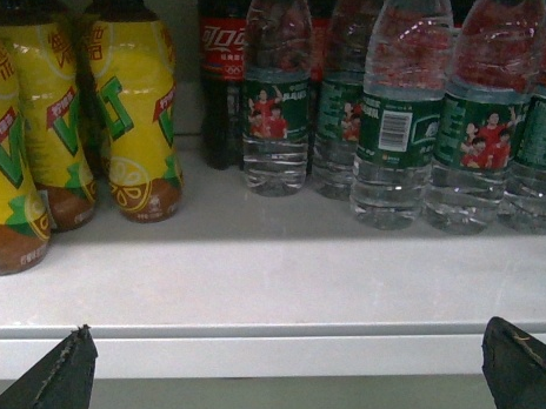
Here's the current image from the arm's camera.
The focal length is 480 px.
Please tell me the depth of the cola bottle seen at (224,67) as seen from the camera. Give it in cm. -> 48.4 cm
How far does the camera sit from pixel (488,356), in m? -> 0.100 m
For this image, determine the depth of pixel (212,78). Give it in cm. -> 49.4 cm
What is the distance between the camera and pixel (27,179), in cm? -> 34.0 cm
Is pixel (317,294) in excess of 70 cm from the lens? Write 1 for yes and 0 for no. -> 0
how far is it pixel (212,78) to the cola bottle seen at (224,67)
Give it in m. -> 0.018 m
